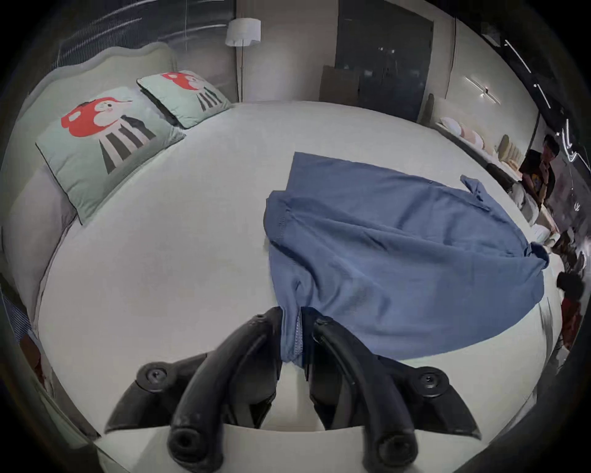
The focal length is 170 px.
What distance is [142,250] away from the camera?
0.168 metres

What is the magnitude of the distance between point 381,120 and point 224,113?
2.522 feet

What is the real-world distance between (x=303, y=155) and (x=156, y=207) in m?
0.274

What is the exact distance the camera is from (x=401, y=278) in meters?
0.155

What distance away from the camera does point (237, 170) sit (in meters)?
0.278

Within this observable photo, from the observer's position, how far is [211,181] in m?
0.259

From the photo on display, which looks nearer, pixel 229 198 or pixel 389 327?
pixel 389 327

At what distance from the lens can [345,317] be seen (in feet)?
0.438

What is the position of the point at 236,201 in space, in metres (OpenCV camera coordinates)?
(-0.080, -0.047, 0.225)

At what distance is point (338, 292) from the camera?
0.145 meters

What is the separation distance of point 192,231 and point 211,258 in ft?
0.171

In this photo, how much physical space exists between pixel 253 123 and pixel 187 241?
1.613ft

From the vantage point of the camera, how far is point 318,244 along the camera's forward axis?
0.572 feet

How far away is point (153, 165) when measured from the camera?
321 millimetres

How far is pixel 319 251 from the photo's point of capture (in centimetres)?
16.9

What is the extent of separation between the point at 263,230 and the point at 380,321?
0.493 feet

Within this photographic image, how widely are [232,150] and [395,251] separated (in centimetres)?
36.3

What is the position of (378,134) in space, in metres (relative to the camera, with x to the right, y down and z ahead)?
(0.270, -0.333, 0.472)

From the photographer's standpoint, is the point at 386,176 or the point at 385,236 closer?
the point at 385,236

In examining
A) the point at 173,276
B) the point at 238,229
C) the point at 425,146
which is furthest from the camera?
the point at 425,146

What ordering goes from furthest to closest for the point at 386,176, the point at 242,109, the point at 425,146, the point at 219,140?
the point at 242,109, the point at 425,146, the point at 219,140, the point at 386,176

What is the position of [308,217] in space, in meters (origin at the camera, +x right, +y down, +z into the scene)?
(0.014, -0.021, 0.194)

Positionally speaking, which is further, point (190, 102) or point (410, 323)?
point (190, 102)
